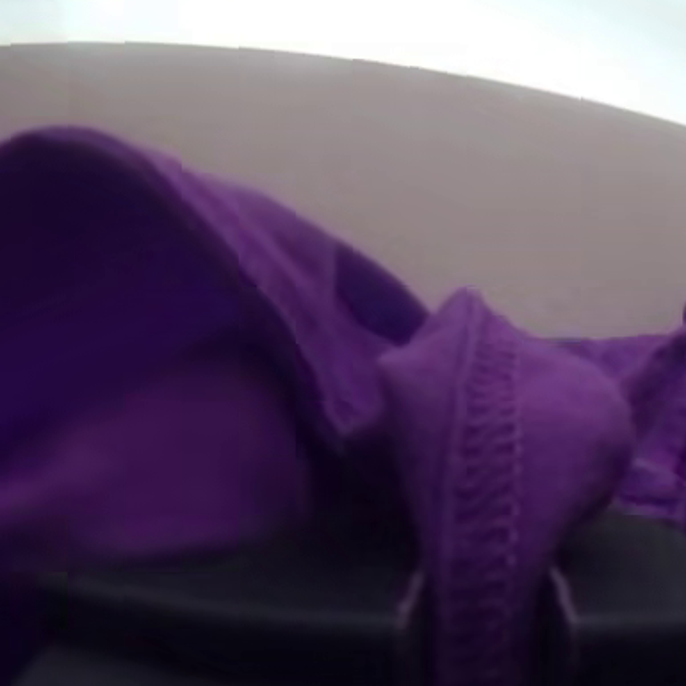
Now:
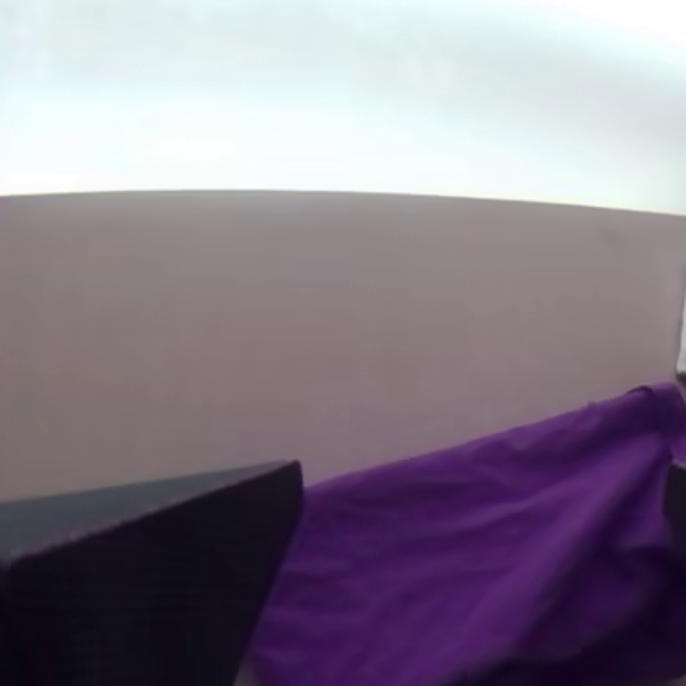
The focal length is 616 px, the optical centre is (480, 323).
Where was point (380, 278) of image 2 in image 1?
[513, 158]
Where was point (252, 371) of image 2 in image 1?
[389, 223]
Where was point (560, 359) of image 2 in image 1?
[678, 260]
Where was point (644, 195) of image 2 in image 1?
out of view
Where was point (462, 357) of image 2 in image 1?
[590, 242]
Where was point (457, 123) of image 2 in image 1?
[577, 37]
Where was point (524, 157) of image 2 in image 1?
[636, 82]
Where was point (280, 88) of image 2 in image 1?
out of view
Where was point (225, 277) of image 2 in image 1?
[363, 134]
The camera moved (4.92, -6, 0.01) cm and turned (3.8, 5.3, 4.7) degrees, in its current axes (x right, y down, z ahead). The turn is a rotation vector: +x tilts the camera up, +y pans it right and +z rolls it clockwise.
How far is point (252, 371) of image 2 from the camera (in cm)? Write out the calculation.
In image 1: (389, 223)
Lens distortion: too large to triangulate
Estimated depth ≈ 36.4 cm
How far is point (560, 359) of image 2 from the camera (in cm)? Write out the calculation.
In image 1: (678, 260)
Lens distortion: too large to triangulate
Estimated depth ≈ 51.0 cm
